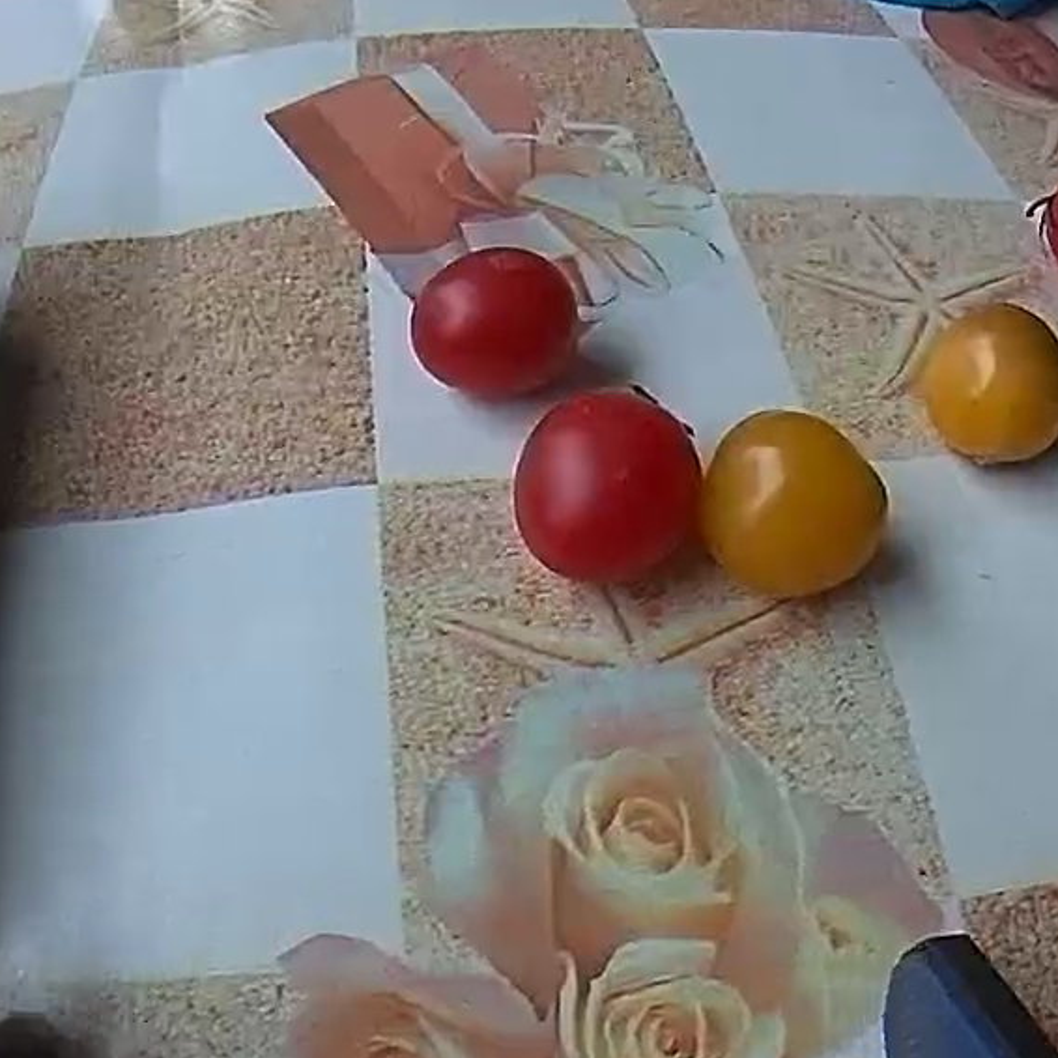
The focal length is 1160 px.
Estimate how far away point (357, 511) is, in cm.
15.5
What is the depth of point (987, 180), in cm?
20.0
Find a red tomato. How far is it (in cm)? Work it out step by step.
Position in the image: (608, 466)
Opposite edges: (607, 389), (607, 582)
Size in pixels = 582 - 389 = 193 px
Physical size: about 2.3 cm
Distance from the camera = focal length * physical size / size in pixels = 1160 * 2.3 / 193 = 13.8 cm
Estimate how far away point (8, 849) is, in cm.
12.9
